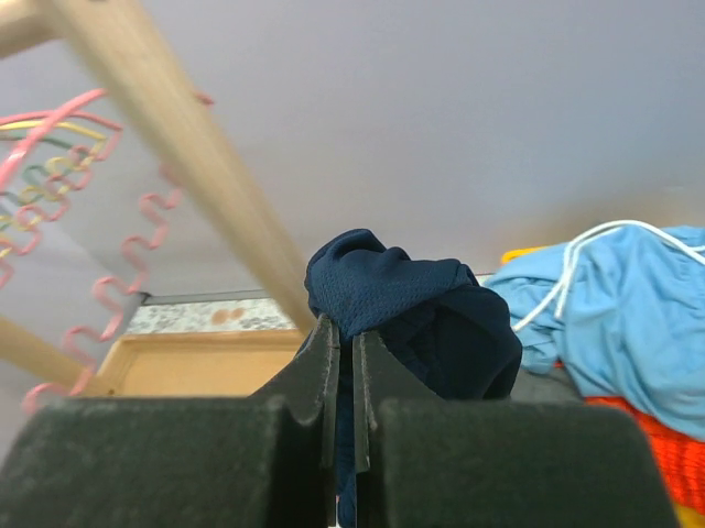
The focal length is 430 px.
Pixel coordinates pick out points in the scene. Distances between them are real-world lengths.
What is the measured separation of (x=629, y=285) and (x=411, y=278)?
431mm

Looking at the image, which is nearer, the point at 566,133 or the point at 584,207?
the point at 566,133

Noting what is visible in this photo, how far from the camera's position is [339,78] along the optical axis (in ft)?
1.680

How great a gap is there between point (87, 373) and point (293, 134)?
0.542 m

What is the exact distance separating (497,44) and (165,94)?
1.184 ft

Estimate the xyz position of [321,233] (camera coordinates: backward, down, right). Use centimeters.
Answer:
(-72.9, -5.9, -5.3)

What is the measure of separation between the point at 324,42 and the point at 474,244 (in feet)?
1.221

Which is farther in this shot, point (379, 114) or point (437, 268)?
point (379, 114)

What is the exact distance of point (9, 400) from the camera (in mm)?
731

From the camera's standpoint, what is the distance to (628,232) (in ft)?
1.704

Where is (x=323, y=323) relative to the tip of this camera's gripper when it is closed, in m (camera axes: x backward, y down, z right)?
(0.019, -0.003, -0.007)

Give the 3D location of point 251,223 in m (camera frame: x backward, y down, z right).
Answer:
(-0.315, -0.033, -0.074)

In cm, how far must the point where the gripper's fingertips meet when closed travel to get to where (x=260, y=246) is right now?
19.1

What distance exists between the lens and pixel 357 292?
0.441 feet

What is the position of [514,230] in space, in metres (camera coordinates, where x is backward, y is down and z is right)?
(-0.647, -0.058, 0.243)

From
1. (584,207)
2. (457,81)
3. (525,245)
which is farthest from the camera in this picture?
(525,245)

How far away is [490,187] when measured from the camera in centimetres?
59.5

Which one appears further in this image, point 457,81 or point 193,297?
point 193,297

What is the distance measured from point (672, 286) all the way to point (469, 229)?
27.3 centimetres

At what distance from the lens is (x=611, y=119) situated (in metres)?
0.492

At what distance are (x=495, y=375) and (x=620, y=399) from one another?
0.372 m

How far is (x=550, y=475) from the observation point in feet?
0.101

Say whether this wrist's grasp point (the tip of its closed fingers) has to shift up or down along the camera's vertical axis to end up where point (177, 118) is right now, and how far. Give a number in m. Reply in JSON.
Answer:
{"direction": "up", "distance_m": 0.107}

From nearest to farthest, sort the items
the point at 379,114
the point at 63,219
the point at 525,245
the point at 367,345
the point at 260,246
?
the point at 367,345 < the point at 260,246 < the point at 379,114 < the point at 525,245 < the point at 63,219

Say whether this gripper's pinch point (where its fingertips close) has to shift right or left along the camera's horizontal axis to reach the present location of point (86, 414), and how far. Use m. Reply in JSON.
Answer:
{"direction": "left", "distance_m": 0.020}

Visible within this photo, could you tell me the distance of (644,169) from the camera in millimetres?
534

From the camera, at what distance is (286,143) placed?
60.0 centimetres
